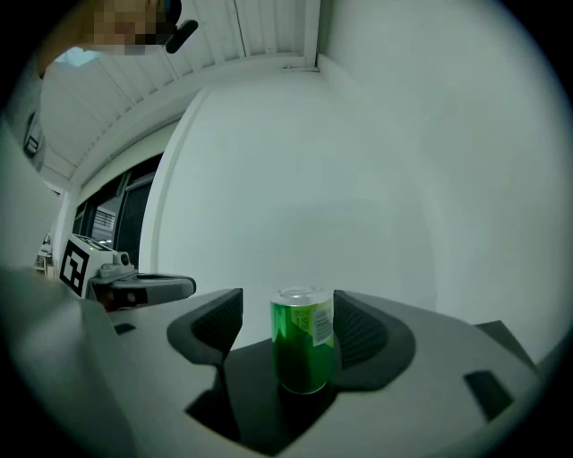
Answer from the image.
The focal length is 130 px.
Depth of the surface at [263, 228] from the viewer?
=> 418 millimeters
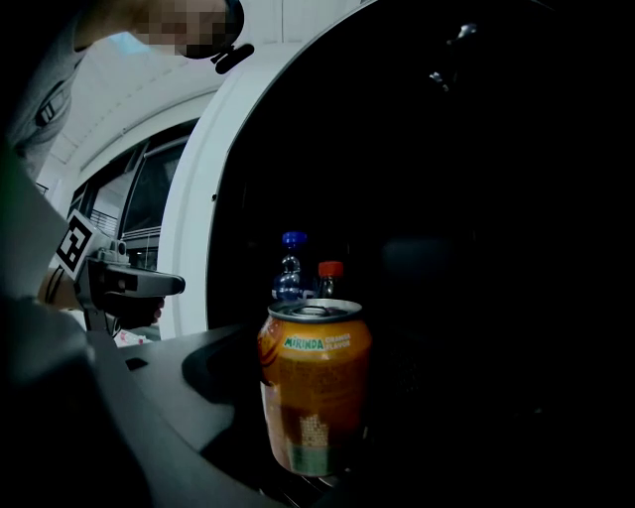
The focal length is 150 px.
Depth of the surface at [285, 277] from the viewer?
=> 193 millimeters
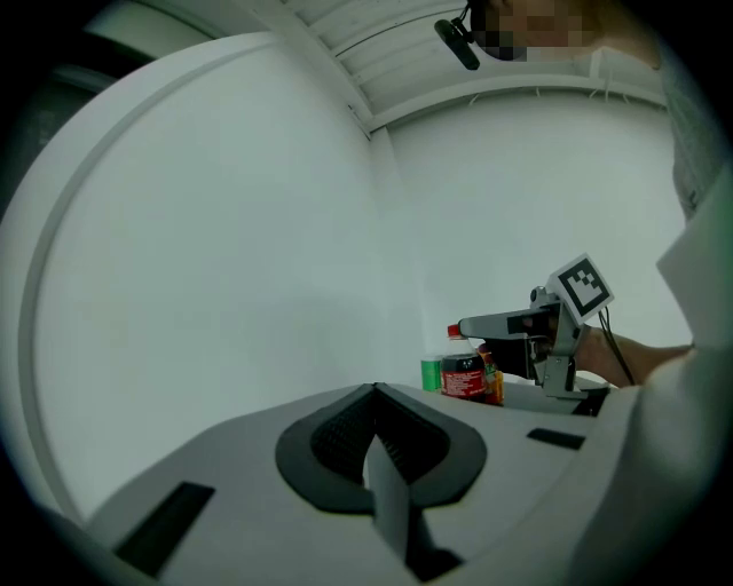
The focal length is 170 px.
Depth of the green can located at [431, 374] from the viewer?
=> 259 millimeters
